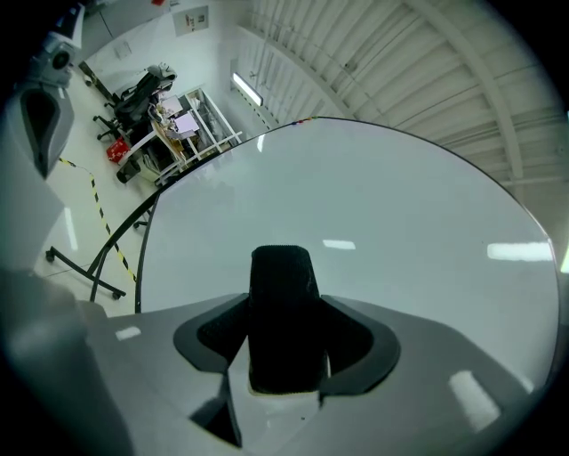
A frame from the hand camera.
For point (353,251) versus point (174,151), the deeper object is point (174,151).
The camera sees the eraser at (283,307) at a depth of 9.2 cm.
Point (226,206) and point (180,273) differ in depth, and the closer of them is point (180,273).
The distance from the camera to the whiteboard at (373,232) is 14.0 cm.
Point (380,183) lies at roughly 19.2 cm from the camera.
The camera is separated from point (352,112) by 136.7 cm.
Point (165,186) is at a depth of 44.0 cm.
